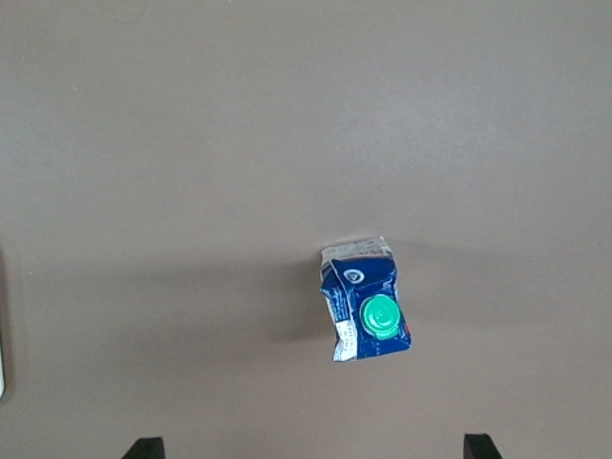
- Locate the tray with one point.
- Can't see any tray.
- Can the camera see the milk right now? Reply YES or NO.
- YES.
